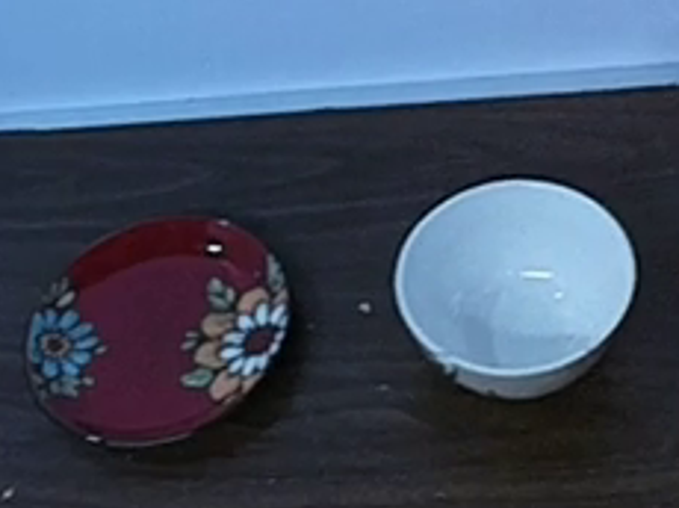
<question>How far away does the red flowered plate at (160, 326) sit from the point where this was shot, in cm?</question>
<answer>57.4 centimeters.</answer>
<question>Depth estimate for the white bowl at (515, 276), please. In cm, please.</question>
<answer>51.1 centimeters.</answer>
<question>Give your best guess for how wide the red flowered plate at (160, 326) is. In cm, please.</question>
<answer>15.5 centimeters.</answer>
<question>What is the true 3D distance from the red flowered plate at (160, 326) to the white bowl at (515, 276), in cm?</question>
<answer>20.4 centimeters.</answer>
